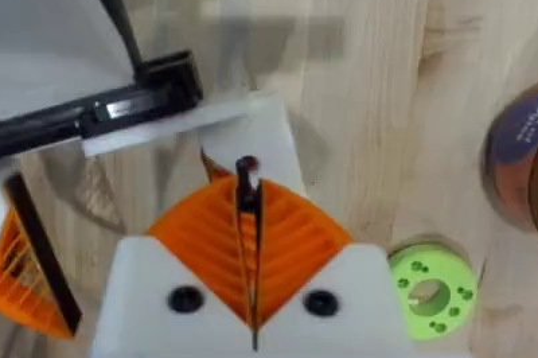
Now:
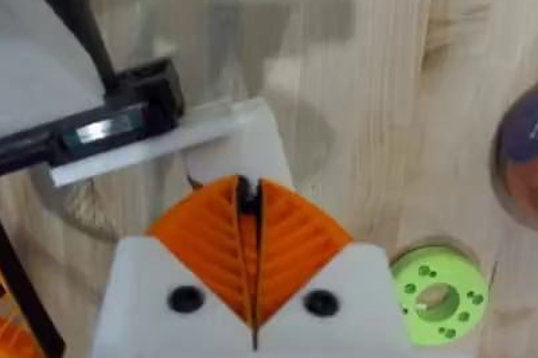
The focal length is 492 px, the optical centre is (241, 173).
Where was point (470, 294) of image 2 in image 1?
[460, 289]
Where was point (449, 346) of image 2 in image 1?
[440, 341]
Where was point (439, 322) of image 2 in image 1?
[430, 316]
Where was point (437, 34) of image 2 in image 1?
[433, 42]
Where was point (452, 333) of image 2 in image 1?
[442, 327]
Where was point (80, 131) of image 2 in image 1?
[109, 107]
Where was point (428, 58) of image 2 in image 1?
[423, 64]
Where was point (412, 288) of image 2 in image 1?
[405, 283]
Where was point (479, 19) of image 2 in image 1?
[471, 29]
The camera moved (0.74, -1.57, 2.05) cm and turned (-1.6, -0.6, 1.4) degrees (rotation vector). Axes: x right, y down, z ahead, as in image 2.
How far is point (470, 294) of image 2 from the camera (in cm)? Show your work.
In image 1: (460, 289)
Lens distortion: small
Corrected for the turn = (460, 289) rotated by (1.6, 0.6, -1.4) degrees = (467, 270)
Disparity in y = 270 − 294 = -24 px
Pixels from centre = 270 − 173 = 97 px
Depth = (focal length × move down − pixels from centre × move ahead) / disparity = (492 × (-1.57) − 97 × 2.05) / (-24) = (-772.44 − 198.85) / (-24) = -971.29 / (-24) = 40.5 cm
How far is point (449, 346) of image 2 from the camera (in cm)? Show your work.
In image 1: (440, 341)
Lens distortion: small
Corrected for the turn = (440, 341) rotated by (1.6, 0.6, -1.4) degrees = (448, 322)
Disparity in y = 322 − 346 = -24 px
Pixels from centre = 322 − 173 = 149 px
Depth = (focal length × move down − pixels from centre × move ahead) / disparity = (492 × (-1.57) − 149 × 2.05) / (-24) = (-772.44 − 305.45) / (-24) = -1077.89 / (-24) = 44.9 cm
